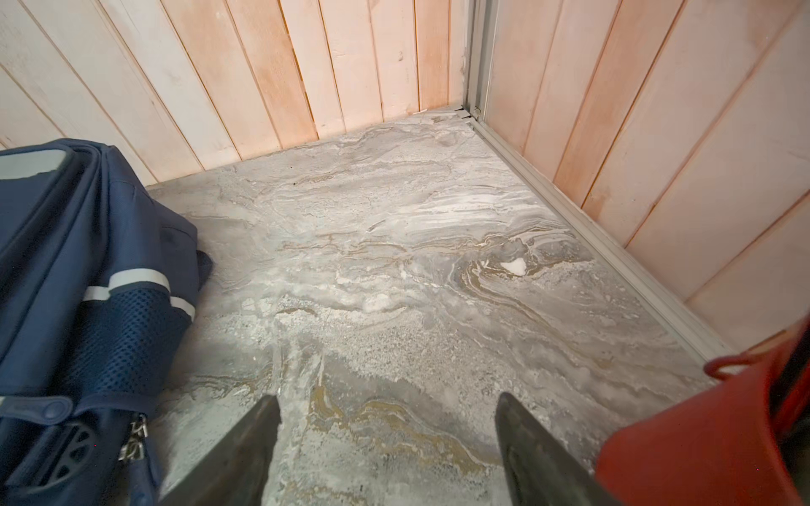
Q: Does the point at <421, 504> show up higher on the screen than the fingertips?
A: No.
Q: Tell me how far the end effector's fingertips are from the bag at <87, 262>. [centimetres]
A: 24.7 cm.
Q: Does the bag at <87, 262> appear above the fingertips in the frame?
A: Yes.
